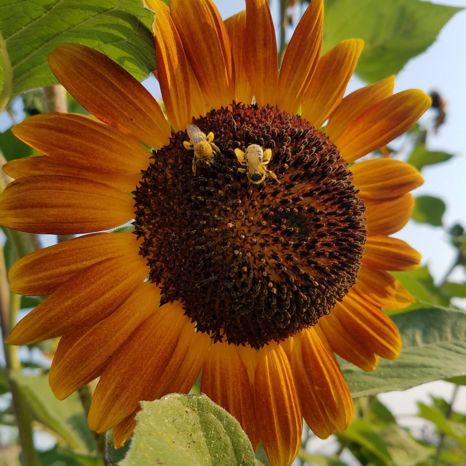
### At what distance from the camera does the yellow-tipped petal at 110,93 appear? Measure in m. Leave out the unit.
0.218

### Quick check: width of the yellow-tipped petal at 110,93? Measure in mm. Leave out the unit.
17

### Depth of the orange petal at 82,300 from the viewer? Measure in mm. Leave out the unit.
215

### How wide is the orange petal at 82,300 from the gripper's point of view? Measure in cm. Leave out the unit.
1.6

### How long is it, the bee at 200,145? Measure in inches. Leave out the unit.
0.5

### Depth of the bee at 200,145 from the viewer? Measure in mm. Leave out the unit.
221

